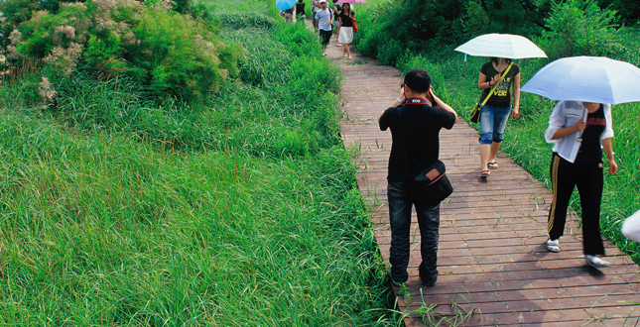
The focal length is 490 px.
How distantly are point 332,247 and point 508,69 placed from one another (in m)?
2.96

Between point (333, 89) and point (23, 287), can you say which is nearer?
point (23, 287)

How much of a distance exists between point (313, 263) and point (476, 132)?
469cm

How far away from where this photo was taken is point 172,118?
7773mm

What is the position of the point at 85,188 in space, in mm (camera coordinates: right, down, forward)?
(-2582, 279, 5391)

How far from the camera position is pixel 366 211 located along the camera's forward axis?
5.35 meters

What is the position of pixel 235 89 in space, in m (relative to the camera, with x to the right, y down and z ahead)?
(-1.71, -1.50, 9.91)

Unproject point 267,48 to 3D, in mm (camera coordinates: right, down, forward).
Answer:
(-1402, -3081, 13031)

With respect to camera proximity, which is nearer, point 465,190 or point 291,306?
point 291,306

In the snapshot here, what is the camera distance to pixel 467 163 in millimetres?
6730

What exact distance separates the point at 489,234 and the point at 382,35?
1123cm

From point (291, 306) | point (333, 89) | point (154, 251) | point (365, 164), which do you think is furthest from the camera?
point (333, 89)

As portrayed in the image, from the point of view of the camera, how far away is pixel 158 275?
4.05 m

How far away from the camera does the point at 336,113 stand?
8.87m

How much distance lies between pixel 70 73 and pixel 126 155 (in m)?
2.44

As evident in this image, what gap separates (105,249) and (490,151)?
4.81 m

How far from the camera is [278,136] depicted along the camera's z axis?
25.1ft

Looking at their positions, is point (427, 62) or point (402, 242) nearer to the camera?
point (402, 242)

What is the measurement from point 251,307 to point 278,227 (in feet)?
3.85

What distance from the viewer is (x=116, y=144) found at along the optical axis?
647 cm

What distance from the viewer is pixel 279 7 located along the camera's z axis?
17672 millimetres

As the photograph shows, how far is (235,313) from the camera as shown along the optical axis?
388cm

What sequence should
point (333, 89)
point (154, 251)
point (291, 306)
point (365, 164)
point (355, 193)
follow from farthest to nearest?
point (333, 89), point (365, 164), point (355, 193), point (154, 251), point (291, 306)
